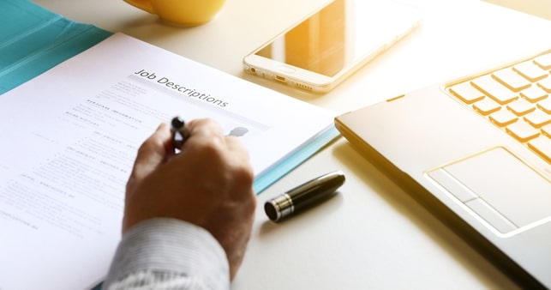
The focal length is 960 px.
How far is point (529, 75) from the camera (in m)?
0.716
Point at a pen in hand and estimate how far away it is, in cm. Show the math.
Location: (178, 133)
Edge pixels: (177, 153), (179, 117)
Size in the image = √((179 - 177)² + (153 - 117)²) = 36 px
Actual size ≈ 2.2 cm
Depth = focal length · actual size / size in the image = 960 · 2.2 / 36 = 58.7 cm
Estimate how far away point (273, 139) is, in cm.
68.6
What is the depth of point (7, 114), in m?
0.719
